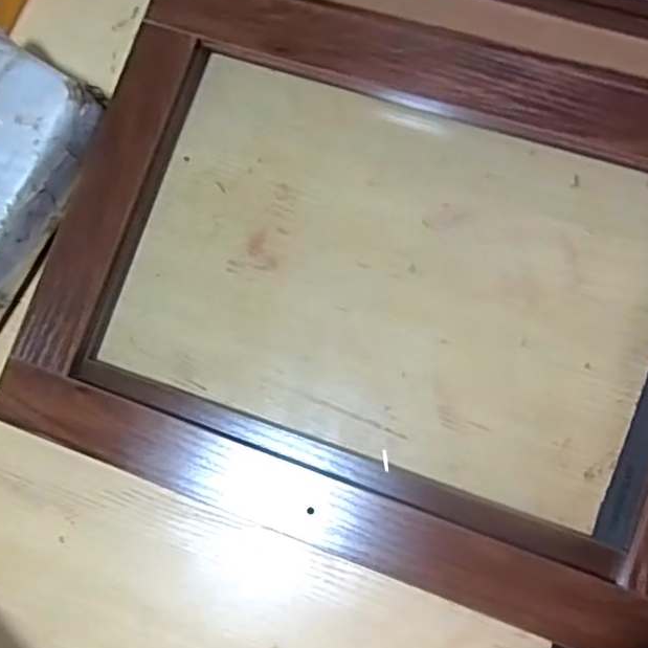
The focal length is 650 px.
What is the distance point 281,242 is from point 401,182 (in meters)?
0.10

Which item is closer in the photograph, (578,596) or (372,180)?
(578,596)

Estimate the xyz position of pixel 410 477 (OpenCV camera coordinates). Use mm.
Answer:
(58, 103, 424)

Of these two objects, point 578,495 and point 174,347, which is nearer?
point 578,495

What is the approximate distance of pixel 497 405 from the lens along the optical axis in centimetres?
43.5

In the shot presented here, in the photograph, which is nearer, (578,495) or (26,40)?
(578,495)

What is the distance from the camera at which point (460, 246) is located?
1.516ft

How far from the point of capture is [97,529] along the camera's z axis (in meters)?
0.46

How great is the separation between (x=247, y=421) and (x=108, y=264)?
0.482 ft

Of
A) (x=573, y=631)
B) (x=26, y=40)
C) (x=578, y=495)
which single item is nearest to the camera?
(x=573, y=631)

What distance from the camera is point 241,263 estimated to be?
47.8 centimetres

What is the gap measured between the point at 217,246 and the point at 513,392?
233mm

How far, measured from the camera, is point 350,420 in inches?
17.57

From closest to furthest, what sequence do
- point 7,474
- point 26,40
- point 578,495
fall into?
point 578,495 < point 7,474 < point 26,40

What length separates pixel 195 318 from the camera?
1.559 feet

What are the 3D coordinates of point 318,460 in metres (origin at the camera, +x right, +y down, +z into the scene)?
(-0.003, 0.092, 0.428)

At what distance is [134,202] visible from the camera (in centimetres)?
47.0

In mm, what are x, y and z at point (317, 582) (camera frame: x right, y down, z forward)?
(-4, 177, 430)

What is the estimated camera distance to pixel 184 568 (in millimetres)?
443

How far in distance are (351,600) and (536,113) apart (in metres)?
0.35

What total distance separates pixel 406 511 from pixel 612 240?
23.0 centimetres

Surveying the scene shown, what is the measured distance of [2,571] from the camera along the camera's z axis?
45.9 cm

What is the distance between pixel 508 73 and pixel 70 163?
0.30 metres
